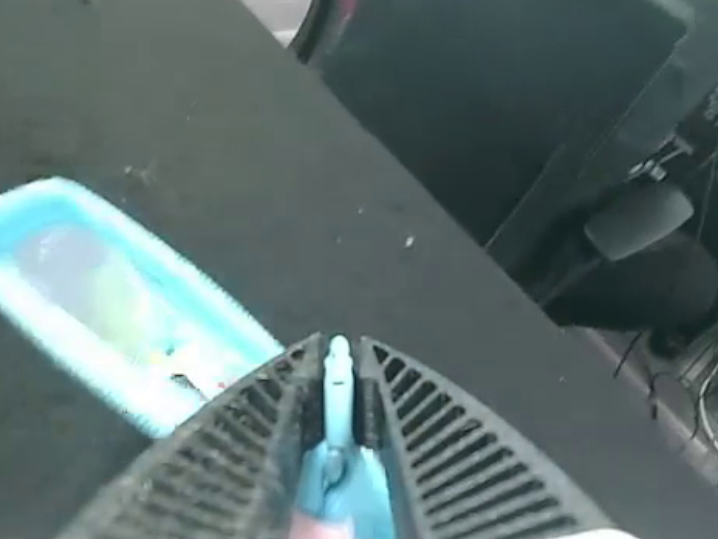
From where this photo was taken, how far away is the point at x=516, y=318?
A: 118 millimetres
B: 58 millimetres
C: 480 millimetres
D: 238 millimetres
C
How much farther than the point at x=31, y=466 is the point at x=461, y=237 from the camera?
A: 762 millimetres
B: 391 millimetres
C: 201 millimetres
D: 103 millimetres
C
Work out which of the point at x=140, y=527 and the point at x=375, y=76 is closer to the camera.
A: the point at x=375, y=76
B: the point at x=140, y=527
B
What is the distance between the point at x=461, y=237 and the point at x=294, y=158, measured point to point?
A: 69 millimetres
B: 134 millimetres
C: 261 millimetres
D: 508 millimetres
B
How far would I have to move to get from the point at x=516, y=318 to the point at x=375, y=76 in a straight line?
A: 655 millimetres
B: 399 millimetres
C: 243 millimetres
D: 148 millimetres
B
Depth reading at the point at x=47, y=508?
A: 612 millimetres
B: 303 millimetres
B
